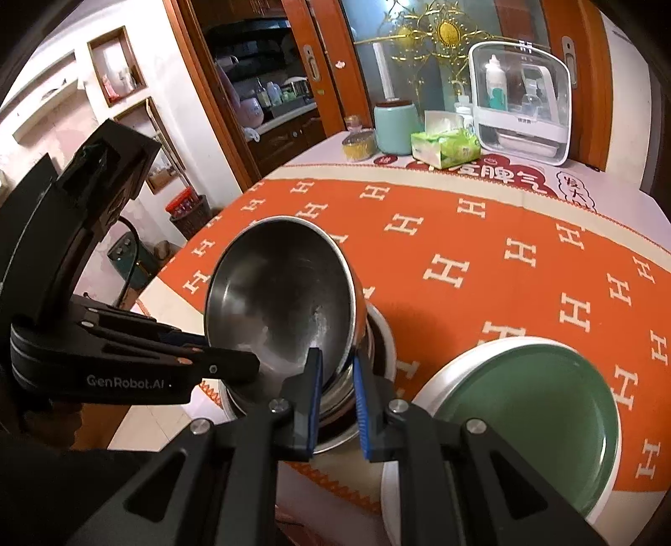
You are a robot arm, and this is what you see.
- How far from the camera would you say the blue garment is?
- Not visible
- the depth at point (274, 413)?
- 0.074 metres
